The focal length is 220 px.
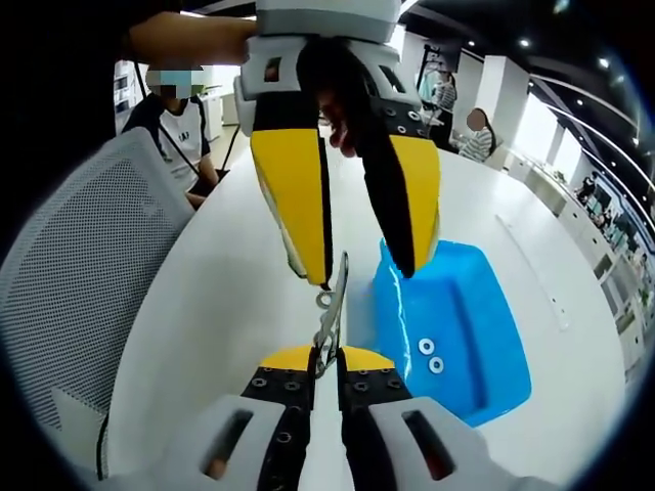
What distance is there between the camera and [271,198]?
6.1 centimetres

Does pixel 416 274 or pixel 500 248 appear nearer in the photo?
pixel 416 274

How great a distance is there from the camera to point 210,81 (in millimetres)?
2635

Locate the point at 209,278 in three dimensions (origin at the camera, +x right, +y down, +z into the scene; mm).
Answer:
(-122, 29, 196)

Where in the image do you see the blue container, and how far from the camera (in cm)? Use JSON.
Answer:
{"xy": [482, 338], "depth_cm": 16.1}

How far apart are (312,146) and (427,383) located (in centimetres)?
18.6

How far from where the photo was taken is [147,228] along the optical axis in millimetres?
201

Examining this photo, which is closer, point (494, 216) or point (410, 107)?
point (410, 107)

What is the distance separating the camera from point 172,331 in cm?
14.8

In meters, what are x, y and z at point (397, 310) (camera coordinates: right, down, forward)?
(0.047, 0.042, 0.140)

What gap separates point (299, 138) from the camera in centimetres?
6.1

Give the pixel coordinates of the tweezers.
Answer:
(333,307)

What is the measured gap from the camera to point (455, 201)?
1.262 feet

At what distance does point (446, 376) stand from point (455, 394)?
2.0 centimetres

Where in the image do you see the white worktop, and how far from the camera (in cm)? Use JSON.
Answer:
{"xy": [234, 307], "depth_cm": 17.8}

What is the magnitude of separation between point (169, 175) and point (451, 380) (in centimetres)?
40.0

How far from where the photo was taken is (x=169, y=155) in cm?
56.5

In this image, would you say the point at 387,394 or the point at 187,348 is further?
the point at 187,348

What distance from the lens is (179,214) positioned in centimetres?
24.7

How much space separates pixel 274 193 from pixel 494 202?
59.4 centimetres
